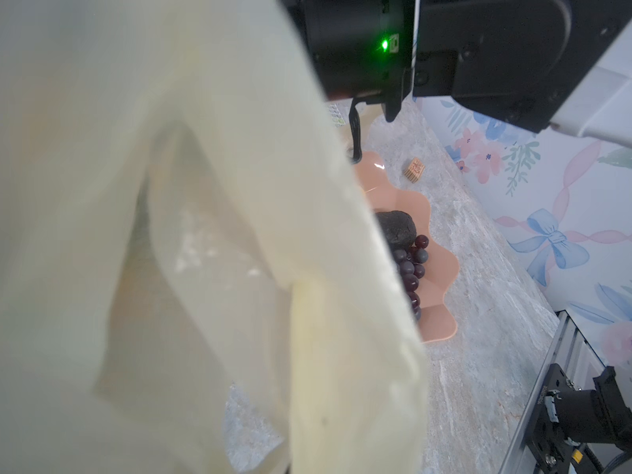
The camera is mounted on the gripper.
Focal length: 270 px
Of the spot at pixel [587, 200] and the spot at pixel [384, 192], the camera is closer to the spot at pixel [384, 192].
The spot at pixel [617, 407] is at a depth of 31 cm.
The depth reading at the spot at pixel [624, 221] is 50 cm.
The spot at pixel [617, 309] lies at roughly 53 cm from the camera.
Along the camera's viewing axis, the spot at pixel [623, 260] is 51 cm out.
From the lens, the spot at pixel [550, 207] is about 59 cm away.
